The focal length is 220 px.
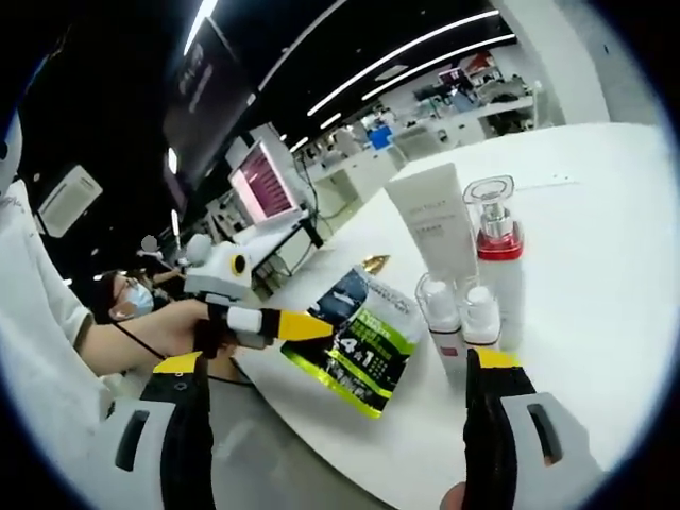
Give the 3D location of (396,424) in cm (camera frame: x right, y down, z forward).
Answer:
(6.2, 17.1, 17.6)

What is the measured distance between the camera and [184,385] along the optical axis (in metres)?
0.065

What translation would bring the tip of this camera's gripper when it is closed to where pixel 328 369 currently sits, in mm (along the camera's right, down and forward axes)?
(-18, 46, 57)

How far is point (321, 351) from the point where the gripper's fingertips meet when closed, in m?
0.078

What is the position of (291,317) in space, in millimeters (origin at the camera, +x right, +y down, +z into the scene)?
(-40, 55, 197)

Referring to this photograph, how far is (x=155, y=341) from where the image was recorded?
18.9cm

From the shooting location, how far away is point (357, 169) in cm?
283.8

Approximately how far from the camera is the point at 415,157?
190.9cm

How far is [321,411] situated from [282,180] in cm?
53.6

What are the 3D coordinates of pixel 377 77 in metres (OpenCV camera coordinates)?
(1.037, -4.473, 4.231)

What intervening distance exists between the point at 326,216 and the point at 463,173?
322.7 cm

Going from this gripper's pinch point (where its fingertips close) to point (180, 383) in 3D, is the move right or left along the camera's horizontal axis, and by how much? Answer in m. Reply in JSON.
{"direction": "left", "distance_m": 0.076}

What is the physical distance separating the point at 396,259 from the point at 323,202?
3406 mm

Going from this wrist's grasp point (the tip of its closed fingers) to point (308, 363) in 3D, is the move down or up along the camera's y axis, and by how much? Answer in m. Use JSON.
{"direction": "down", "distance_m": 0.045}

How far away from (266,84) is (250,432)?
398.5cm

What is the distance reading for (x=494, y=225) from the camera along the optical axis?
12.5 centimetres

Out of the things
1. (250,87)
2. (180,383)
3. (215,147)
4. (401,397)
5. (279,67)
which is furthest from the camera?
(279,67)

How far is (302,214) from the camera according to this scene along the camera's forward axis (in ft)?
1.979

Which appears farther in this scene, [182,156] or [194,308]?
[182,156]

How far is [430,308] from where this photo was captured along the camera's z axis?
151mm

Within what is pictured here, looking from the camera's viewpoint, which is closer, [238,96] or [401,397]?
[401,397]

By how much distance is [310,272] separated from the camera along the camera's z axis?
0.619 meters

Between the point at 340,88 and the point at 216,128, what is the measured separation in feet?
16.277

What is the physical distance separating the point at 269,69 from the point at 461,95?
2875 mm

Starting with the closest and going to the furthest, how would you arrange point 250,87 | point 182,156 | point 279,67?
1. point 250,87
2. point 182,156
3. point 279,67

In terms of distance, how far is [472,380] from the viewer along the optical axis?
0.235 ft

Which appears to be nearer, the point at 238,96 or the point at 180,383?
the point at 180,383
